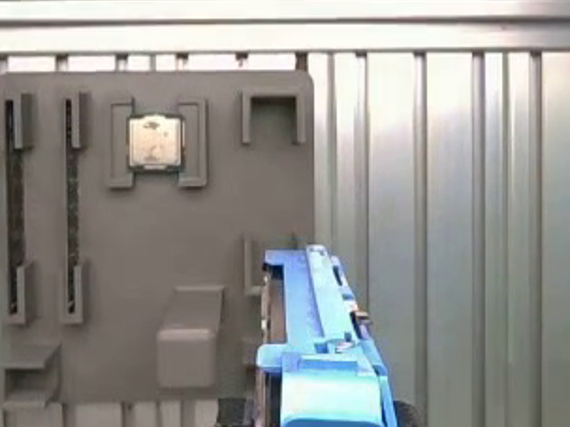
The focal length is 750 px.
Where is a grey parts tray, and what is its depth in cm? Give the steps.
Position in the image: (153, 183)
Opposite edges: (156, 74), (156, 397)
Size in the image = 397 − 74 = 323 px
Physical size ≈ 21.3 cm
Distance = focal length × physical size / size in the image = 750 × 21.3 / 323 = 49.5 cm
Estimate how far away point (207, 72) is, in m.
0.489
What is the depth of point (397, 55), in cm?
50.1
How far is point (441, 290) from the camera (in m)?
0.506
